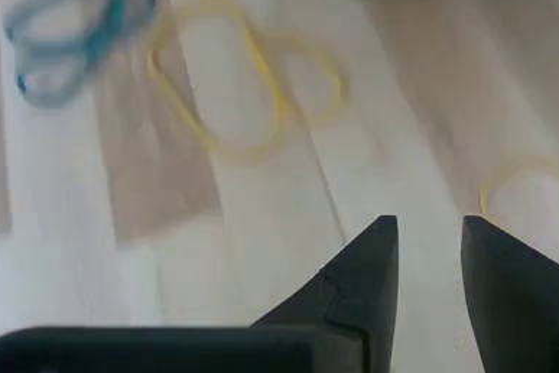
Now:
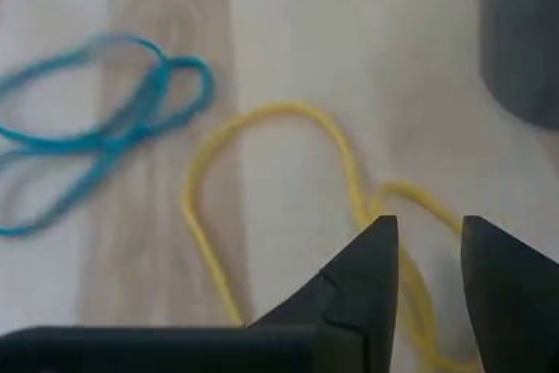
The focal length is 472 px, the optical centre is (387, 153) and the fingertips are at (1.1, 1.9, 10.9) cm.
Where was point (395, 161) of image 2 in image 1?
[276, 21]
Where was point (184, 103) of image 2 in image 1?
[138, 9]
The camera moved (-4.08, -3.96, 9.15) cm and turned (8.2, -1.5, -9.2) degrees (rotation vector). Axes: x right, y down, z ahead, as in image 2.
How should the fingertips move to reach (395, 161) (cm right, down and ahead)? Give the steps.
In image 1: (276, 21)
Lens distortion: small
Without the rotation = (276, 21) rotated by (-8.2, 1.5, 9.2) degrees = (309, 77)
Disparity in x = 309 - 395 = -86 px
Pixels from centre = 309 - 387 = -78 px
Depth = (focal length × move right - pixels from centre × move ahead) / disparity = (472 × (-4.08) - (-78) × 9.15) / (-86) = (-1925.76 - (-713.7)) / (-86) = -1212.06 / (-86) = 14.1 cm
Right of the camera = (x - centre x) × depth / focal length = (395 - 387) × 14.1 / 472 = 0.2 cm
Down from the camera = (y - centre y) × depth / focal length = (161 - 153) × 14.1 / 472 = 0.2 cm
Offset = (right, down, depth) - fingertips = (0.2, 0.2, 14.1) - (1.1, 1.9, 10.9) = (-0.9, -1.7, 3.2) cm
Between the fingers? no
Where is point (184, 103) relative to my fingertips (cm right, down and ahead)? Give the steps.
In image 1: (138, 9)
Lens distortion: small
Without the rotation = (138, 9) rotated by (-8.2, 1.5, 9.2) degrees = (182, 47)
Disparity in y = 47 - 103 = -56 px
Pixels from centre = 47 - 153 = -106 px
Depth = (focal length × move down - pixels from centre × move ahead) / disparity = (472 × (-3.96) - (-106) × 9.15) / (-56) = (-1869.12 - (-969.9)) / (-56) = -899.22 / (-56) = 16.1 cm
Right of the camera = (x - centre x) × depth / focal length = (184 - 387) × 16.1 / 472 = -6.9 cm
Down from the camera = (y - centre y) × depth / focal length = (103 - 153) × 16.1 / 472 = -1.7 cm
Offset = (right, down, depth) - fingertips = (-6.9, -1.7, 16.1) - (1.1, 1.9, 10.9) = (-8.0, -3.6, 5.2) cm
Between the fingers? no
